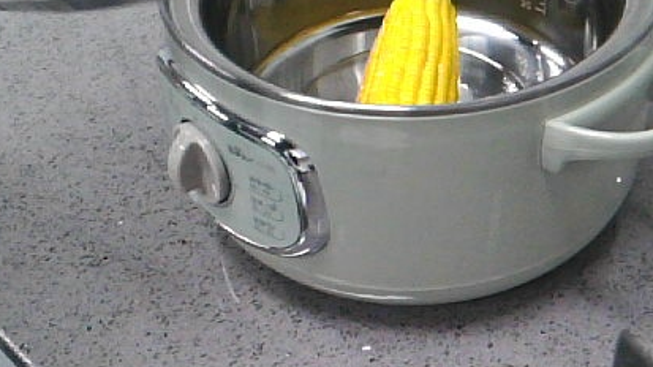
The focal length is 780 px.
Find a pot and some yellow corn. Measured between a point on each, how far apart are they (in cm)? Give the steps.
Pot: pixel (419, 211), depth ≈ 32.4 cm
Yellow corn: pixel (410, 45), depth ≈ 40.3 cm
Gap in the image plane ≈ 8.6 cm
Depth gap = 40.3 - 32.4 = 7.9 cm
Distance = √(gap in the image plane² + depth gap²) = √(8.6² + 7.9²) = 11.7 cm
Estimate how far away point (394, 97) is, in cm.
37.0
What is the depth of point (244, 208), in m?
0.349
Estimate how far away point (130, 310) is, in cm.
40.6
